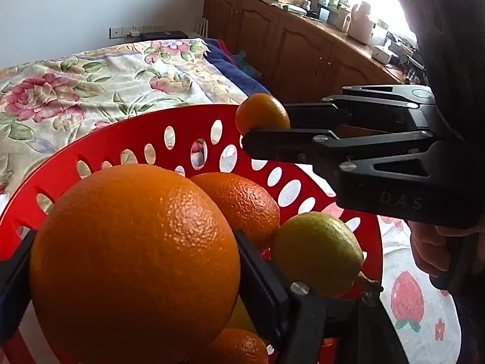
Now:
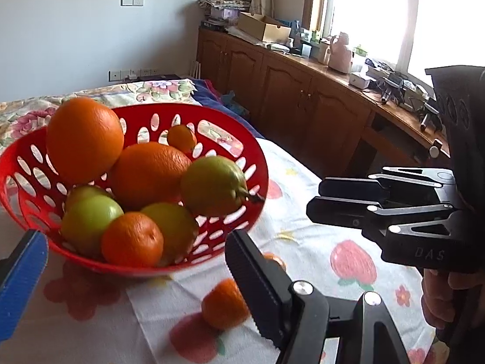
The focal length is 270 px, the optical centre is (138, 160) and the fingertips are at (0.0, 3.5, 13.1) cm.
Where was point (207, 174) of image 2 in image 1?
[324, 253]
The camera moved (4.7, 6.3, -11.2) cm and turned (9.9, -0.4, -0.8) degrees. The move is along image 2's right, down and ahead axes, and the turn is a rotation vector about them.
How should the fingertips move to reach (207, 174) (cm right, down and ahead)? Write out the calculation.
In image 1: (324, 253)
Lens distortion: too large to triangulate
Estimated depth ≈ 21.9 cm
Right of the camera ≈ 5.8 cm
Down from the camera ≈ 1.2 cm
From the fingertips = (right, down, depth) - fingertips = (5.8, 1.2, 21.9) - (0.0, 3.5, 13.1) = (5.8, -2.3, 8.8) cm
Between the fingers? no
